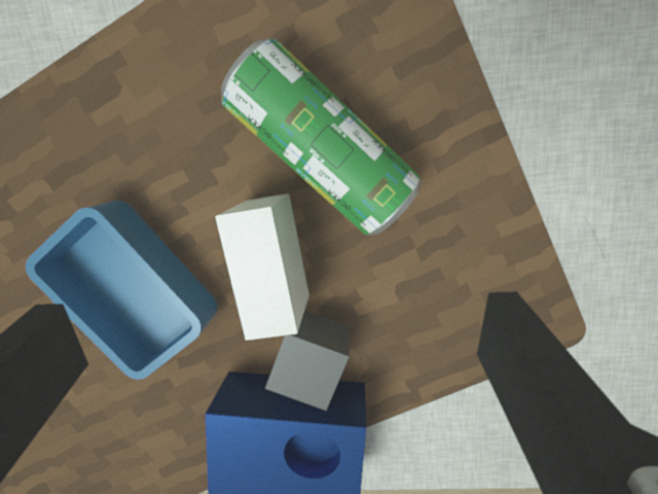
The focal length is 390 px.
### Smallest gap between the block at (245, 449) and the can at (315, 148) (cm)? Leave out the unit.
13.4

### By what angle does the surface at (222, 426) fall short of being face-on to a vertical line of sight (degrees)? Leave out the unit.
0

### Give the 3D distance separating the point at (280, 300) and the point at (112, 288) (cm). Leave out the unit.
16.2

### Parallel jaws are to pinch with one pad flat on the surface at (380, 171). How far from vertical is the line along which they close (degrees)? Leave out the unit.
27

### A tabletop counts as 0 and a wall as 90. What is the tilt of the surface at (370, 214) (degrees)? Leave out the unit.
27

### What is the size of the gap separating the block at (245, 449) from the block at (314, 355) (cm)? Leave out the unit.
0.5

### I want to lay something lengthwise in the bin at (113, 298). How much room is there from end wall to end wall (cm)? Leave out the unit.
10.9

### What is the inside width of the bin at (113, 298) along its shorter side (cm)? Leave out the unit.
6.6

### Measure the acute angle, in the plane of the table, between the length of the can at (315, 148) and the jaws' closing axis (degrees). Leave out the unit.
44

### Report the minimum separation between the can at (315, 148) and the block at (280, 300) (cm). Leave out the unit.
2.0

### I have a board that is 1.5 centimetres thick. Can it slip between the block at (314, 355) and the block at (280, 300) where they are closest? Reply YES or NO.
NO.

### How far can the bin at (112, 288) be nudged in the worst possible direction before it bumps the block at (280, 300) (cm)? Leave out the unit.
4.2

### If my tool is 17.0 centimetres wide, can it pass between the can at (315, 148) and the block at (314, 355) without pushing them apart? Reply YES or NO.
NO.

